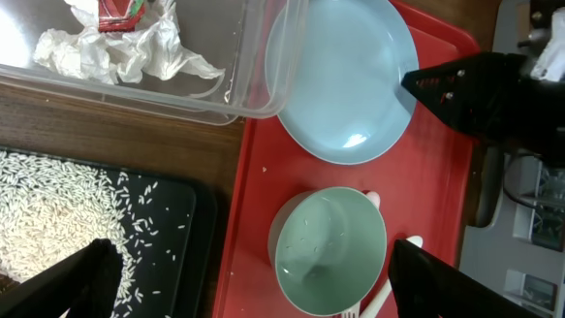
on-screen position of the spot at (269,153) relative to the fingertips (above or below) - above
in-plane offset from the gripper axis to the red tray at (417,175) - right 0.196 m / down 0.129 m
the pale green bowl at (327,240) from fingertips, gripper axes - right 0.076 m / down 0.166 m / forward 0.183 m
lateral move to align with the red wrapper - left 0.091 m
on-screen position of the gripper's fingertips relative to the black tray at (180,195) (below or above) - below
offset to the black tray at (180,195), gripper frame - left 0.066 m / down 0.091 m / forward 0.160 m
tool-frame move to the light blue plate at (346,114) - right 0.097 m / down 0.048 m / forward 0.247 m
